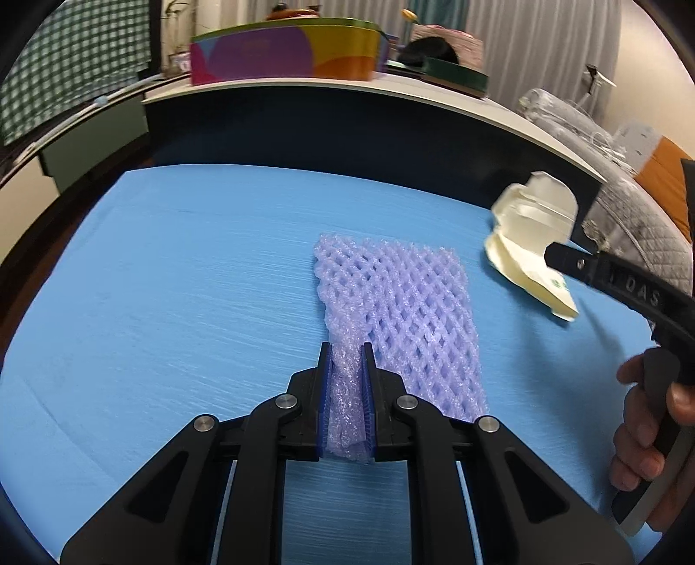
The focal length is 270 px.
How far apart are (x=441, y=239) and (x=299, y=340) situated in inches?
5.58

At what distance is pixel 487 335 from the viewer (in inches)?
6.05

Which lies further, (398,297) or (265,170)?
(265,170)

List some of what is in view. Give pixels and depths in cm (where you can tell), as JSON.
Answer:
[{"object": "purple foam net sleeve", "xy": [400, 313]}, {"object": "blue table", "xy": [173, 283], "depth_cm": 15.6}]

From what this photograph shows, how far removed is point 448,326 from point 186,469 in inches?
5.39

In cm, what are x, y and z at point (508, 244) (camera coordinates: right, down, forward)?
(13.4, -3.3, 19.3)

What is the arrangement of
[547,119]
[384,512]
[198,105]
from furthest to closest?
[547,119] → [198,105] → [384,512]

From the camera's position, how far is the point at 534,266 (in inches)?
7.23

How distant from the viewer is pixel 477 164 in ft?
0.721

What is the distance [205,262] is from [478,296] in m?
0.196

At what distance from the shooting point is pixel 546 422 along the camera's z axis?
0.114 metres

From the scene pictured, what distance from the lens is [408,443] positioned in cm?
6.2

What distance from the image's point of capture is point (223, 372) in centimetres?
12.3

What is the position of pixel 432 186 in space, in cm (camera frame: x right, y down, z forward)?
(8.6, -9.9, 25.0)

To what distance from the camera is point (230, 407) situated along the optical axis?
0.112 metres

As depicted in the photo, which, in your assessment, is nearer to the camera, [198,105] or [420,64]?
[198,105]

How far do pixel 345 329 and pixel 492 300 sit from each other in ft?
0.374

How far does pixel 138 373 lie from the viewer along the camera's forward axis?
11.2 centimetres
